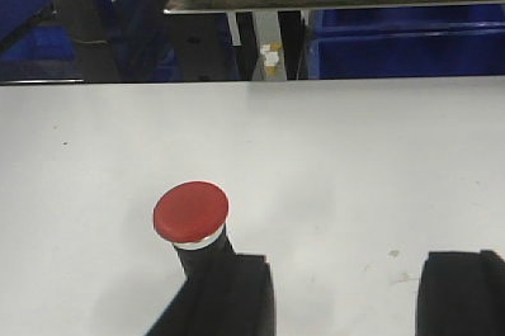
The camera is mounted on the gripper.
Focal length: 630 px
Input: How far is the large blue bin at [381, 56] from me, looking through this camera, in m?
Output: 1.051 m
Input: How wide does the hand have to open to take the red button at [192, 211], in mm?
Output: 39 mm
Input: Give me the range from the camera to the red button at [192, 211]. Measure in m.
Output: 0.331 m
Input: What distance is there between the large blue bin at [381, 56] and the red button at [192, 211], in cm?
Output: 75.3 cm
